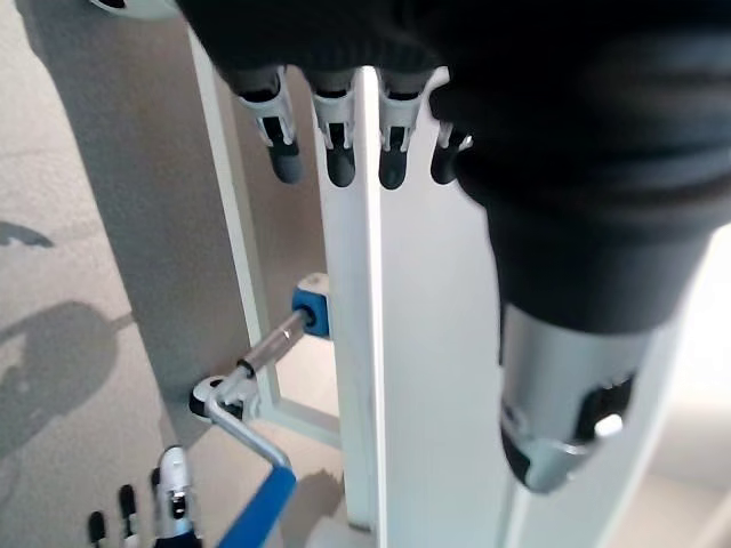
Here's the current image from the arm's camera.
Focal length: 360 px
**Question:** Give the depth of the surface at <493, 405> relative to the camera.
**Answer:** approximately 207 mm

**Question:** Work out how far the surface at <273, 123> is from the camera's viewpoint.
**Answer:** approximately 128 mm

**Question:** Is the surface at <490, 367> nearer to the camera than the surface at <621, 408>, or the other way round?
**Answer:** the surface at <621, 408>

